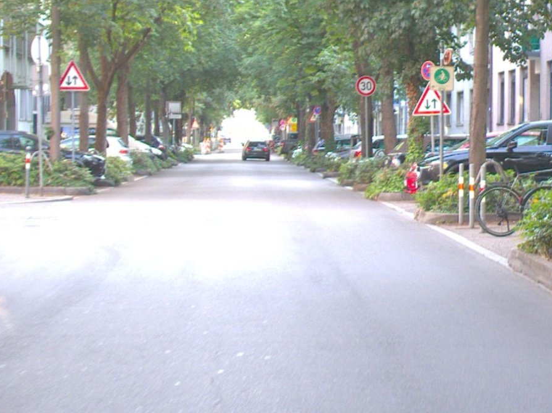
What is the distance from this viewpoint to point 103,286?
2060cm

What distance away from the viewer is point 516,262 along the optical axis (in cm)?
2474

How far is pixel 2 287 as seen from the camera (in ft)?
66.7

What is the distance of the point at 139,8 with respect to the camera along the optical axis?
5892 centimetres

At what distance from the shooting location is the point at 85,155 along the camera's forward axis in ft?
169

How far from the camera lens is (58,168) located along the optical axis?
5102cm

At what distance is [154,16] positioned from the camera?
192 ft

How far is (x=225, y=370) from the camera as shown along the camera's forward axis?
13.6 meters

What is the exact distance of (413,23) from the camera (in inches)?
1798
